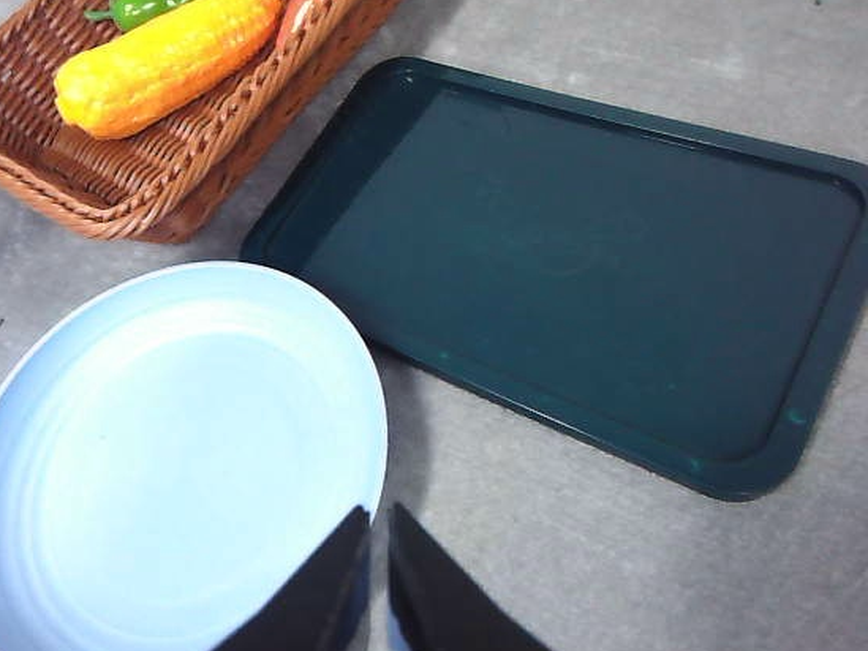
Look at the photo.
- which is closer to the gripper's fingertips, the flat dark tray at <585, 264> or the basket at <92, 176>? give the object's name.
- the flat dark tray
- Looking at the picture, would you say the flat dark tray at <585, 264> is left or right of the plate at <173, 484>?
- right
- Compared with the flat dark tray at <585, 264>, is the yellow cob further right or left in the photo?
- left
- If you start at the plate at <173, 484> and move toward the yellow cob in the picture, do you go down or up?
- up
- If the gripper were moved 30cm forward, would its fingertips stop short of the plate at <173, 484>? True or false?
- false
